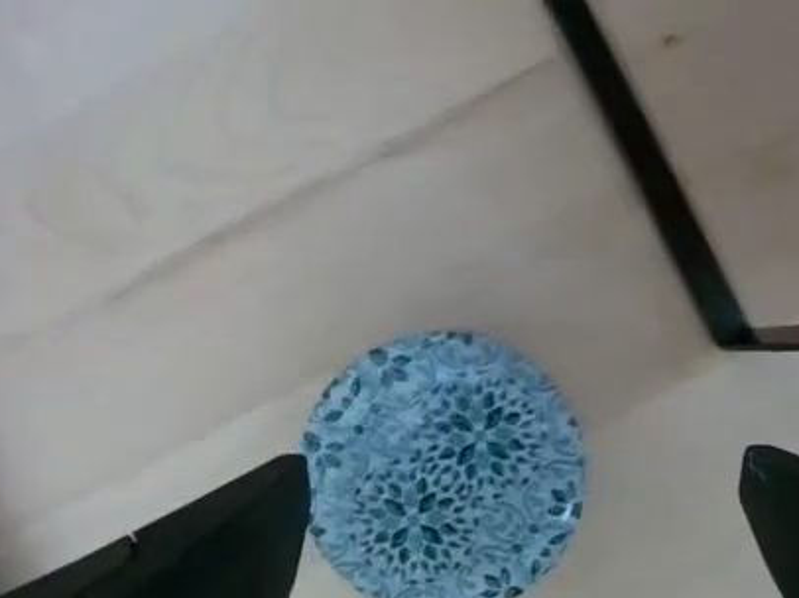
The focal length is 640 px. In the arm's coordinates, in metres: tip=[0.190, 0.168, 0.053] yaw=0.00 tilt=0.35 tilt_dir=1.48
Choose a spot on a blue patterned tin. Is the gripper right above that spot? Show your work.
Blue patterned tin: at (441, 473)
Where the gripper would land: (503, 446)
Gap right in the image: about -0.014 m
Gap up in the image: about -0.006 m
Image right, in the arm's axes = (cos(yaw), sin(yaw)) = (cos(0.00), sin(0.00)) = (1.000, 0.000)
Image up, in the arm's axes = (-sin(yaw), cos(yaw)) = (0.000, 1.000)
Move = gap right * image right + gap up * image up = -0.014 * (1.000, 0.000) + (-0.006) * (0.000, 1.000) = (-0.014, -0.006) m
Goal = tip + move = (0.190, 0.168) + (-0.014, -0.006) = (0.176, 0.162) m
Length of the move = sqrt((-0.014)^2 + (-0.006)^2) = 0.015 m
Lined up (within 0.02 m)? 0.015 < 0.02, so yes
